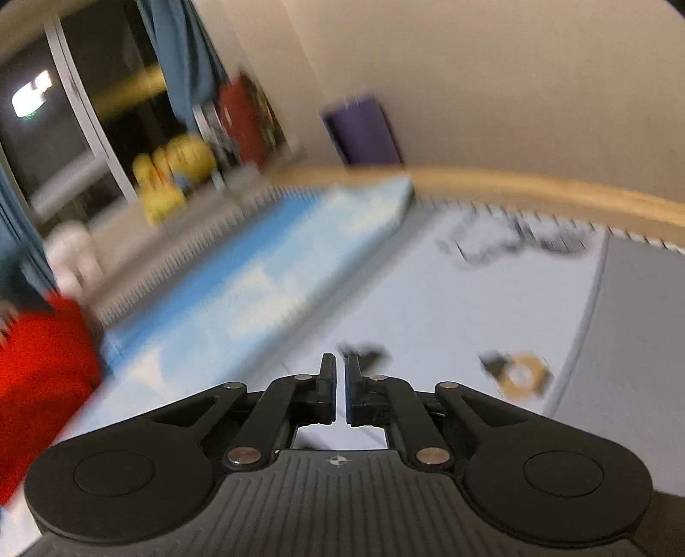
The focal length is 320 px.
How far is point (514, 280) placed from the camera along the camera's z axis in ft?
1.27

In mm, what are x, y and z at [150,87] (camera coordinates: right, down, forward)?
(-1183, -1247, 1441)

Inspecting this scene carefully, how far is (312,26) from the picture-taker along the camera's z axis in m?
0.94

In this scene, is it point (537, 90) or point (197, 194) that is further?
point (197, 194)

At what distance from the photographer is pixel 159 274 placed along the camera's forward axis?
100.3 cm

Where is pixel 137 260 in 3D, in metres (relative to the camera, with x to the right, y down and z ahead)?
(-0.703, -0.094, 0.949)

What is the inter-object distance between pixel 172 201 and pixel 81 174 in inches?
40.40

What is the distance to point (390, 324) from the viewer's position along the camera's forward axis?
42.3 cm

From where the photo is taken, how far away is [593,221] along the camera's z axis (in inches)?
15.11

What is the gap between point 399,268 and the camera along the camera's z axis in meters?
0.51

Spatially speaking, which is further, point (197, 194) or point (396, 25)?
point (197, 194)

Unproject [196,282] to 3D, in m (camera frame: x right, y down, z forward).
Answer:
(-0.388, -0.012, 0.804)

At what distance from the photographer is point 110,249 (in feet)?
3.36

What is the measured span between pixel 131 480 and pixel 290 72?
136.7cm

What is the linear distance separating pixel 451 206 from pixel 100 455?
650mm

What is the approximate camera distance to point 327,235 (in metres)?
0.69

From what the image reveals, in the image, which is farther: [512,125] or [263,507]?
[512,125]

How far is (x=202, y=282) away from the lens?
0.79m

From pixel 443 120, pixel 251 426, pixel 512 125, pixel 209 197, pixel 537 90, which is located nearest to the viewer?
pixel 251 426

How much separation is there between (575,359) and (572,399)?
0.159ft

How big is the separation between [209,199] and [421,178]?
767 millimetres

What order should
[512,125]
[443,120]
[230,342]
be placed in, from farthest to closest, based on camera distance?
[443,120], [512,125], [230,342]

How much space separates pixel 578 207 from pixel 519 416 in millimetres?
496
